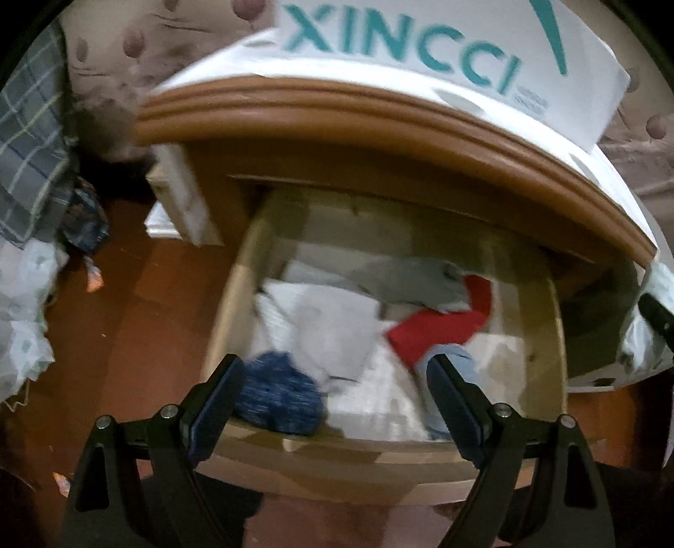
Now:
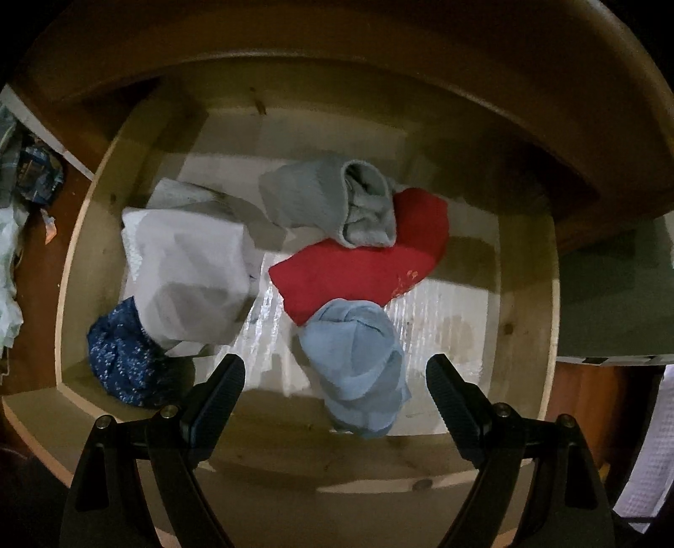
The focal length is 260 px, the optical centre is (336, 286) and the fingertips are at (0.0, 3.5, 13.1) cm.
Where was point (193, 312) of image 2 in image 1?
[348, 358]
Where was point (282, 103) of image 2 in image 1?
[372, 210]
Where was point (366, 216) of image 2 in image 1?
[454, 294]
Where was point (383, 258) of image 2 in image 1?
[461, 318]
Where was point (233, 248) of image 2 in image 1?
[371, 315]
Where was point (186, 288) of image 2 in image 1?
[345, 342]
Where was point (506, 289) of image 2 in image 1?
[527, 332]
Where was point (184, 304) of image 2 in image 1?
[343, 353]
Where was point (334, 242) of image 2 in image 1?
[433, 310]
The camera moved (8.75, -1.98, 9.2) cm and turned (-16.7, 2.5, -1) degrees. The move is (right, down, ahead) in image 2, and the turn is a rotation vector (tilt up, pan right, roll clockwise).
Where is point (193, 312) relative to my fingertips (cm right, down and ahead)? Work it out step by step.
Same point in image 1: (348, 358)
Lens distortion: too large to triangulate
Estimated depth: about 14.1 cm
Right of the camera: about -8.7 cm
Down from the camera: about 1.6 cm
From the fingertips = (right, down, depth) - fingertips = (-8.7, 1.6, 14.1) - (0.0, 3.5, 13.1) = (-8.7, -1.9, 1.0) cm
Would the fingertips close on that exact spot? no
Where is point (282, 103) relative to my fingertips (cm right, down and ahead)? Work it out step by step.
Same point in image 1: (372, 210)
Lens distortion: too large to triangulate
Estimated depth: about 20.3 cm
Right of the camera: about -5.2 cm
Down from the camera: about -17.7 cm
From the fingertips = (right, down, depth) - fingertips = (-5.2, -17.7, 20.3) - (0.0, 3.5, 13.1) = (-5.2, -21.2, 7.2) cm
Would the fingertips close on that exact spot? no
